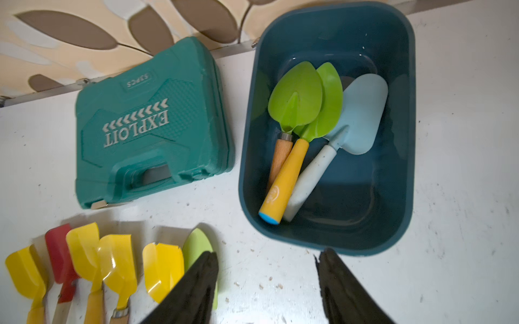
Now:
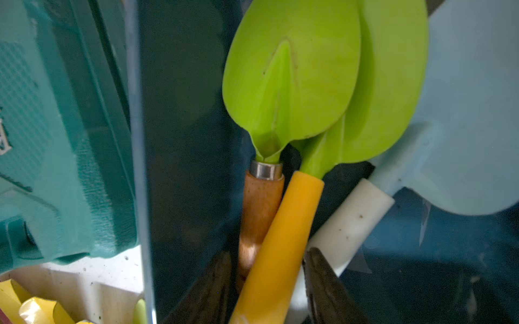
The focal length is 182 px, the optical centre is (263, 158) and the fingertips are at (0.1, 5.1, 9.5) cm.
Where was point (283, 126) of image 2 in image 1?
[293, 122]
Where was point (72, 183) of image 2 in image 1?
[204, 135]
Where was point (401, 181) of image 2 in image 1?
[339, 144]
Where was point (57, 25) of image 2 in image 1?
[208, 77]
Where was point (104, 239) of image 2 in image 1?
[213, 159]
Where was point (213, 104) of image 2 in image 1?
[265, 112]
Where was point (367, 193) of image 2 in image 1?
[326, 148]
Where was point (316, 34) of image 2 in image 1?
[306, 91]
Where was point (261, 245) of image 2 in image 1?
[282, 166]
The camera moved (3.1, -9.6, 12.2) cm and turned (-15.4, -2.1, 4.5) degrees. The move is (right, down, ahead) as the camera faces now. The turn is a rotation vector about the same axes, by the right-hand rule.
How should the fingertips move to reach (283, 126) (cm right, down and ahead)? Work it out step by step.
Same point in image 1: (293, 122)
Lens distortion: small
Without the rotation = (293, 122) rotated by (15.4, 2.1, -4.5) degrees = (298, 64)
Disparity in y = 64 - 126 = -62 px
Pixels from centre = 64 - 158 = -94 px
Depth = (focal length * move down - pixels from centre * move ahead) / disparity = (182 * (-9.6) - (-94) * 12.2) / (-62) = (-1747.2 - (-1146.8)) / (-62) = -600.4 / (-62) = 9.7 cm
Right of the camera = (x - centre x) * depth / focal length = (283 - 263) * 9.7 / 182 = 1.1 cm
Down from the camera = (y - centre y) * depth / focal length = (126 - 158) * 9.7 / 182 = -1.7 cm
Offset = (right, down, depth) - fingertips = (1.1, -1.7, 9.7) - (0.1, 5.1, 9.5) = (1.0, -6.8, 0.2) cm
If I closed now, would that point be between the fingertips? no
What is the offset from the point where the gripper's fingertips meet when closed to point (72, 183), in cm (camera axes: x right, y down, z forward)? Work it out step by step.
Same point in image 1: (204, 135)
Lens distortion: small
Without the rotation = (204, 135) rotated by (15.4, 2.1, -4.5) degrees = (204, 88)
Disparity in x = 204 - 72 = 132 px
Pixels from centre = 204 - 263 = -59 px
Depth = (focal length * move right - pixels from centre * move ahead) / disparity = (182 * 3.1 - (-59) * 12.2) / 132 = (564.2 - (-719.8)) / 132 = 1284 / 132 = 9.7 cm
Right of the camera = (x - centre x) * depth / focal length = (72 - 263) * 9.7 / 182 = -10.2 cm
Down from the camera = (y - centre y) * depth / focal length = (183 - 158) * 9.7 / 182 = 1.3 cm
Offset = (right, down, depth) - fingertips = (-10.2, 1.3, 9.7) - (0.1, 5.1, 9.5) = (-10.3, -3.8, 0.2) cm
If I closed now, would that point be between the fingertips? no
